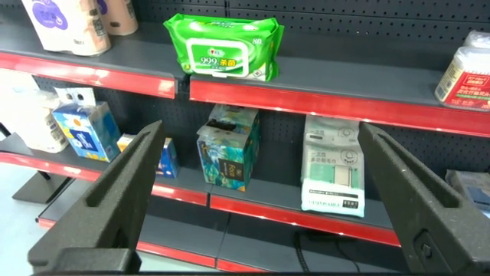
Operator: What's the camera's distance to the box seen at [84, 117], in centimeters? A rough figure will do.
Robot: 70 centimeters.
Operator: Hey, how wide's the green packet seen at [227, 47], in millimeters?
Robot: 107 millimeters.
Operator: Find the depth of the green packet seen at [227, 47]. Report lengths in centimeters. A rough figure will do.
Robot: 43 centimeters.
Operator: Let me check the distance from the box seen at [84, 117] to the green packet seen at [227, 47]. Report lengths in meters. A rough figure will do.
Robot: 0.51 meters.
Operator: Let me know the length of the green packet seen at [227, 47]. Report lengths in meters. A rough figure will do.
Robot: 0.19 meters.
